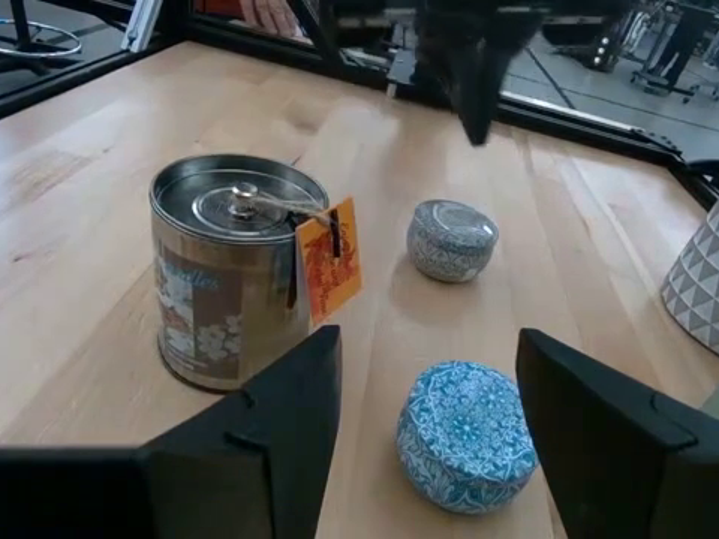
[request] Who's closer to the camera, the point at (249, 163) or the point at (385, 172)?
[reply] point at (249, 163)
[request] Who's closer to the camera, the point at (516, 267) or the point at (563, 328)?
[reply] point at (563, 328)
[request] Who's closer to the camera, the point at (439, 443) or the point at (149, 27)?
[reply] point at (439, 443)
